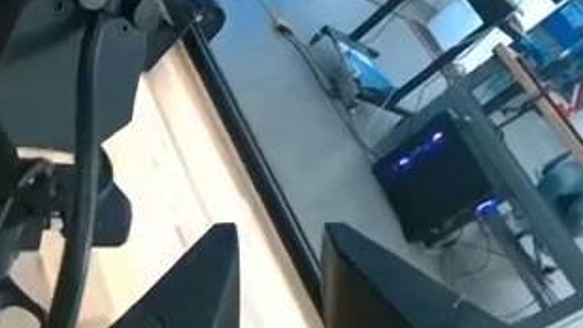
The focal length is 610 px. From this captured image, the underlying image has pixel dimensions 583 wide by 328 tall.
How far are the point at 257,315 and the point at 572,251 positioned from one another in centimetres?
263.3

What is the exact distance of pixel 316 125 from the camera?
2.978 meters

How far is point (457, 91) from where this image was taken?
123.59 inches

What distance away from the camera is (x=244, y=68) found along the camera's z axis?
2764 millimetres

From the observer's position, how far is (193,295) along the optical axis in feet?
0.247

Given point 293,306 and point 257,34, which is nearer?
point 293,306

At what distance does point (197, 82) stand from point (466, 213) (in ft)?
8.074

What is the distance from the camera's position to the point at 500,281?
3296 millimetres

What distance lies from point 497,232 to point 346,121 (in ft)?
3.149

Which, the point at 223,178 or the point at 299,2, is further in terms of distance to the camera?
the point at 299,2

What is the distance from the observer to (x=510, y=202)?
290.0cm

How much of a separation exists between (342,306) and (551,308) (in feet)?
10.193

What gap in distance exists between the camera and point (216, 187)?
58.5 centimetres

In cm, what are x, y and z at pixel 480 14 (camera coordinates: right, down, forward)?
(93.4, -75.4, 313.2)

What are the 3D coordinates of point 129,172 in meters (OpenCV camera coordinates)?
(-0.138, 0.007, 0.507)

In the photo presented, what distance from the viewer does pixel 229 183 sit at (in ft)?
1.987

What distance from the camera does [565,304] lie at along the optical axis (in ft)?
9.402

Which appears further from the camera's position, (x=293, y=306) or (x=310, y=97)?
(x=310, y=97)

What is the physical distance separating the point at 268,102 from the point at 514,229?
1480mm

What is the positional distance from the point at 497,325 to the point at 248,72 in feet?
9.007

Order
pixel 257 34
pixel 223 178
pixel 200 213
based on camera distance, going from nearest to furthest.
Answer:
pixel 200 213
pixel 223 178
pixel 257 34

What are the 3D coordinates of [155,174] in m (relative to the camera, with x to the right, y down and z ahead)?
(-0.120, 0.009, 0.531)

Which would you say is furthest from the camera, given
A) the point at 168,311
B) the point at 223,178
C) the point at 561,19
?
the point at 561,19
